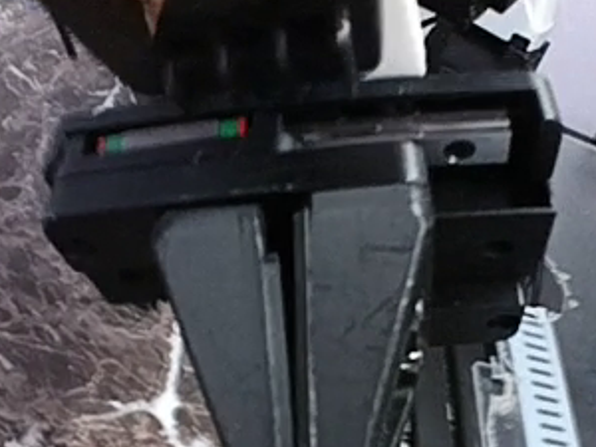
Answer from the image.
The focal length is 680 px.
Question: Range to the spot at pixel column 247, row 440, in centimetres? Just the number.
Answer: 10

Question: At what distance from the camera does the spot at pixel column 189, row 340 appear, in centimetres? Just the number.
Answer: 11

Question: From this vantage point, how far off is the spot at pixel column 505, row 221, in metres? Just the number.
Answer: 0.13

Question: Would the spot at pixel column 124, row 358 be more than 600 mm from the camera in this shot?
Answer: no

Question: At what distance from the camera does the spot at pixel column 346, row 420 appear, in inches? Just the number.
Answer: 4

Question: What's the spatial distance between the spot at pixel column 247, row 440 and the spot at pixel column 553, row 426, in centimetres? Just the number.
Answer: 32

